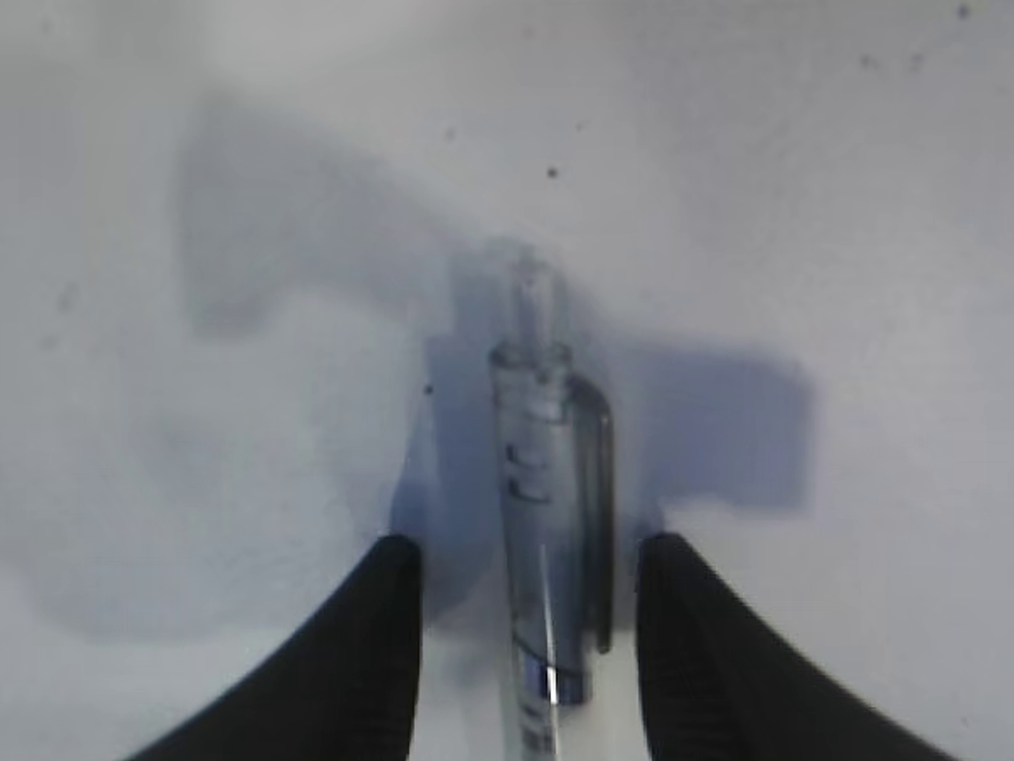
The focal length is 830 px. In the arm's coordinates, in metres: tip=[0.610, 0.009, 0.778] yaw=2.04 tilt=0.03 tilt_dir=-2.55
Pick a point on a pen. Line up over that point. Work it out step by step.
Pen: pixel (555, 420)
Going straight down, the gripper lands at: (530, 593)
Error right in the image ≈ 0.002 m
Error up in the image ≈ 0.031 m
Image right, in the arm's axes = (cos(yaw), sin(yaw)) = (cos(2.04), sin(2.04)) = (-0.452, 0.892)
Image up, in the arm's axes = (-sin(yaw), cos(yaw)) = (-0.892, -0.452)
Move = error right × image right + error up × image up = 0.002 × (-0.452, 0.892) + 0.031 × (-0.892, -0.452) = (-0.029, -0.012) m
New position = tip + move = (0.610, 0.009) + (-0.029, -0.012) = (0.581, -0.003) m
Distance to move = √((-0.029)² + (-0.012)²) = 0.031 m
Lined up to begin with (within 0.02 m)? 0.031 ≥ 0.02, so no
